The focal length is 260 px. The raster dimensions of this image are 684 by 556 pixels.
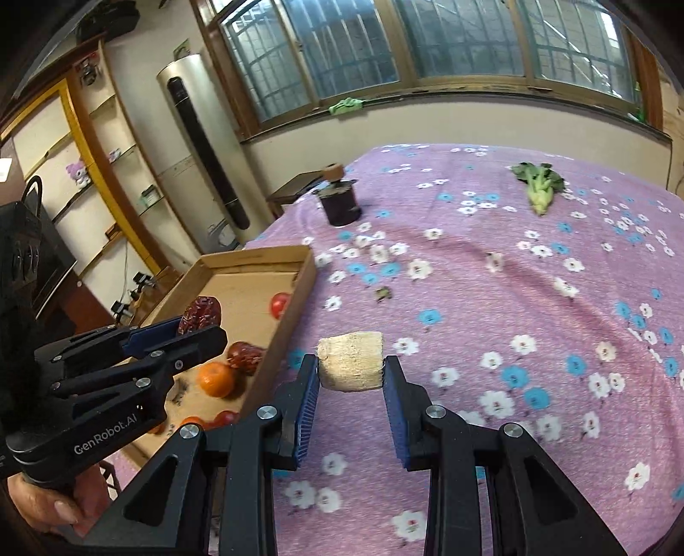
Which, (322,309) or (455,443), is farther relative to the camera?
(322,309)

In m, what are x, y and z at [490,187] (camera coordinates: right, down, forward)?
(0.236, -0.178, 0.367)

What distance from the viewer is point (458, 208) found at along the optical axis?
347mm

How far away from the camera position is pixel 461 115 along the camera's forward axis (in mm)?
933

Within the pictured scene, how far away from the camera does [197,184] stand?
68.40 inches

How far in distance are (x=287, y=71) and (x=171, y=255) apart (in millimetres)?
1669

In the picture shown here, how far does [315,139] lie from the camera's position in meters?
1.457

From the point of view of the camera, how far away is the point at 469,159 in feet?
1.536

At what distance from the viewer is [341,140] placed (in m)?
1.379

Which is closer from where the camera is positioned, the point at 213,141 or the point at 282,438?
the point at 282,438

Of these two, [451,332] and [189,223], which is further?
[189,223]

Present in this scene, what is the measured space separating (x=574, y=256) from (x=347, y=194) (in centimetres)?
32.1

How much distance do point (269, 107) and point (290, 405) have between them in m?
2.278

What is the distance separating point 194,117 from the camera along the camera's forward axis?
1.229m

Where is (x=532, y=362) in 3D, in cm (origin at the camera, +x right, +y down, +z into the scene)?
(14.7, 5.4, 16.9)

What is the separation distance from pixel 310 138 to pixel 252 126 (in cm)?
63.5

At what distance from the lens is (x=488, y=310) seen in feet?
0.709
